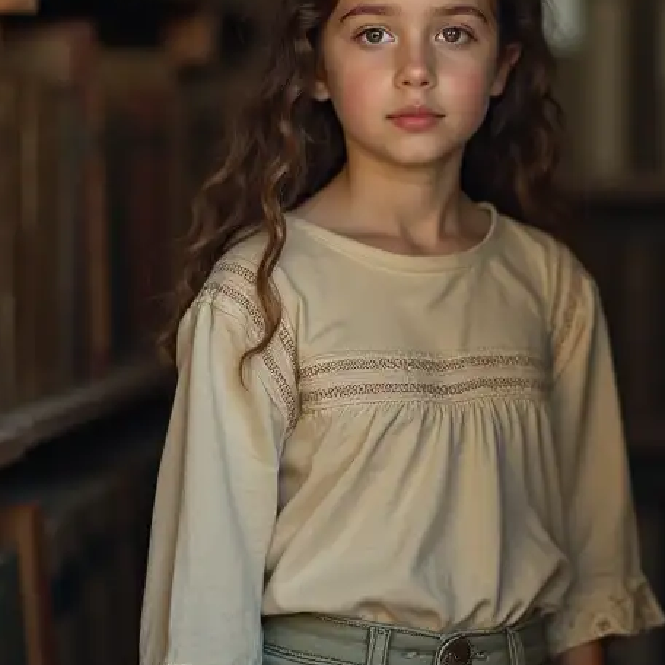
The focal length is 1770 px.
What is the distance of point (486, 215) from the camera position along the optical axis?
1.72 m

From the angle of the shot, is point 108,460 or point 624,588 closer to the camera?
point 624,588

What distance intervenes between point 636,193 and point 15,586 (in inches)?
55.5

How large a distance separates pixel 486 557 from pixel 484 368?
6.7 inches

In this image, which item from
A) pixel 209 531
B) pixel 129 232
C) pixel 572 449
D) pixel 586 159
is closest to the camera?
pixel 209 531

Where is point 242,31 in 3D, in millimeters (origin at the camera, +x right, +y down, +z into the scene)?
(-104, -349, 2053)

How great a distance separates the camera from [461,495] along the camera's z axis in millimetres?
1496

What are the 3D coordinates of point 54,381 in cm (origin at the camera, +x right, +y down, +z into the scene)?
(-31, 5, 200)

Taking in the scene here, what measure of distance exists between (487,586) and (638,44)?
1.63 meters

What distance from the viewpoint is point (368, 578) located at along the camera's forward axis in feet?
4.75

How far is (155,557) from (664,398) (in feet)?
5.44

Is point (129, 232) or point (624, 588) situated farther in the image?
point (129, 232)

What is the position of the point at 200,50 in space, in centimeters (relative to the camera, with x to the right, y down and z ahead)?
(-19, -40, 254)

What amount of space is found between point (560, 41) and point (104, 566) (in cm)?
124

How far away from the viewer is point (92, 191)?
210 centimetres

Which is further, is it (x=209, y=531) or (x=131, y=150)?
(x=131, y=150)

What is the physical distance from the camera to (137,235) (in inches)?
90.4

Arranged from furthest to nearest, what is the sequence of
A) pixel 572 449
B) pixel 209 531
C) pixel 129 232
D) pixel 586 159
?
1. pixel 586 159
2. pixel 129 232
3. pixel 572 449
4. pixel 209 531

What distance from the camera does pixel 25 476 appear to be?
7.30 feet

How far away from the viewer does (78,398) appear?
201cm

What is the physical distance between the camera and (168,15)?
8.42 ft

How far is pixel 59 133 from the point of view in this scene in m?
1.99

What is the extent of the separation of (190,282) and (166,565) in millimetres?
271
